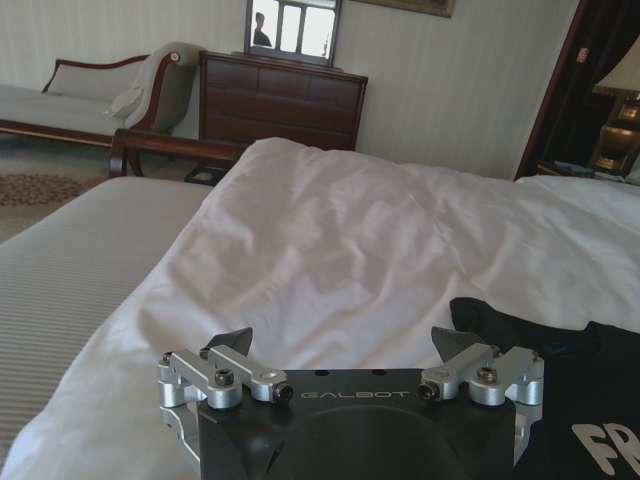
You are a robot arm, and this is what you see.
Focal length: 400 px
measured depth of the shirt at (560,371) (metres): 0.46
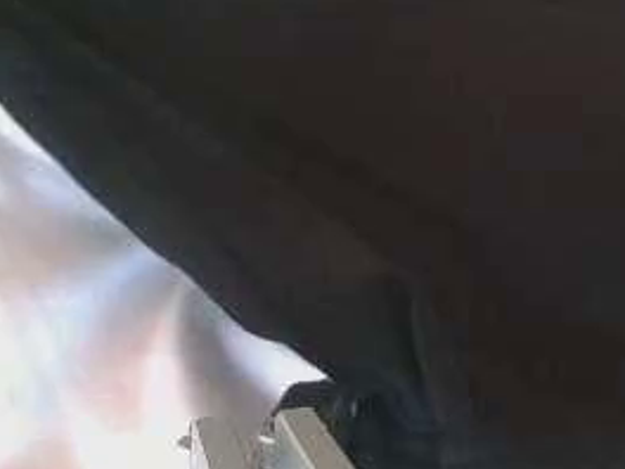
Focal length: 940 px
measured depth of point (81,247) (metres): 0.23
